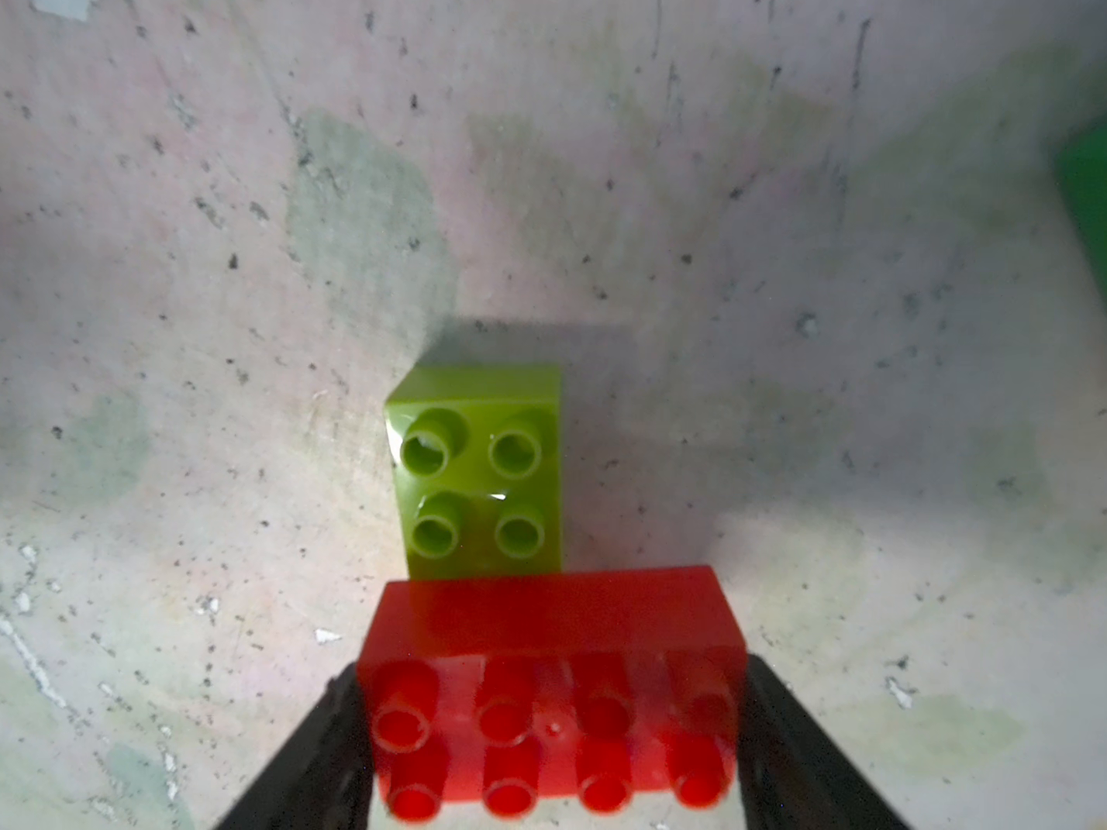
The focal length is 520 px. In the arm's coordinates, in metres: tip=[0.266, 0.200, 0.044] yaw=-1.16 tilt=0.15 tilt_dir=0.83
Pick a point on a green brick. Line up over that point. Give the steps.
Green brick: pixel (474, 418)
Going straight down, the gripper lands at: (544, 679)
Offset right in the picture ~ -0.012 m
Offset up in the picture ~ 0.046 m
Picture right, in the arm's axes = (cos(yaw), sin(yaw)) = (cos(-1.16), sin(-1.16)) = (0.399, -0.917)
Picture up, in the arm's axes = (-sin(yaw), cos(yaw)) = (0.917, 0.399)
Move = offset right * picture right + offset up * picture up = -0.012 * (0.399, -0.917) + 0.046 * (0.917, 0.399) = (0.037, 0.029) m
Goal = tip + move = (0.266, 0.200) + (0.037, 0.029) = (0.303, 0.229) m
Length of the move = sqrt(0.037**2 + 0.029**2) = 0.047 m
Lined up before moving (within 0.02 m)? 0.047 >= 0.02, so no
